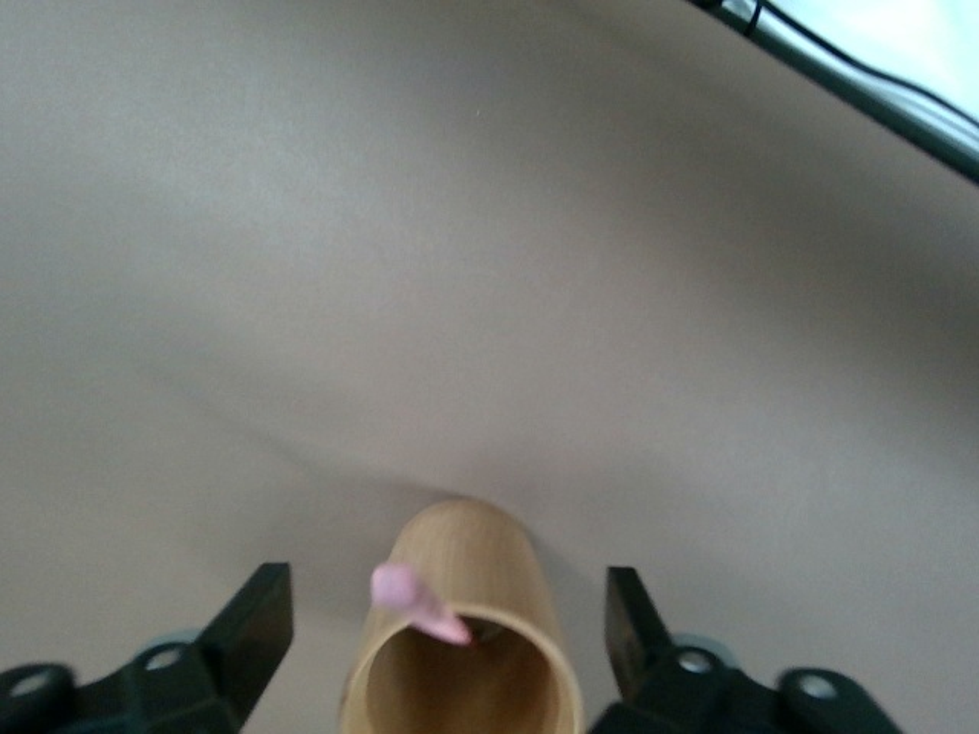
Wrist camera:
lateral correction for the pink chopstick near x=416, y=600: left
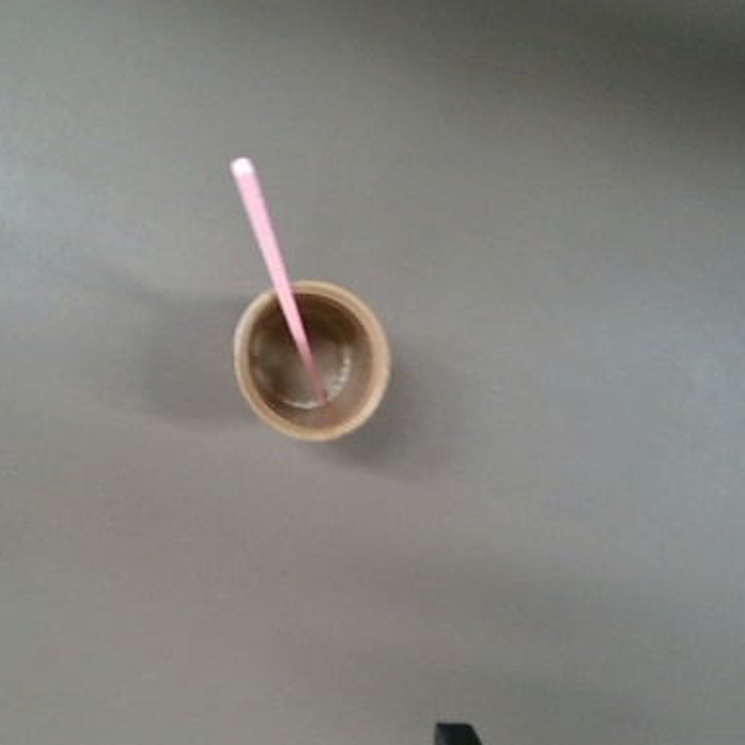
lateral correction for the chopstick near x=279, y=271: right
